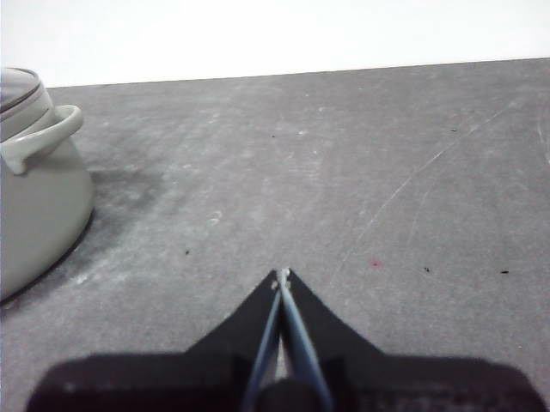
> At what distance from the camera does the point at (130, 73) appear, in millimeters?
824 millimeters.
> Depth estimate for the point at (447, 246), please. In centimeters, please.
30.6 centimeters.
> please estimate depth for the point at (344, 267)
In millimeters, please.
300 millimeters.
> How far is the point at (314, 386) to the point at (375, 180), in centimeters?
33.8 centimeters.
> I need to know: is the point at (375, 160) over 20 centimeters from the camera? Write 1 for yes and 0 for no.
1
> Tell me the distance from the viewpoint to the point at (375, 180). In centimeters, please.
39.8 centimeters.
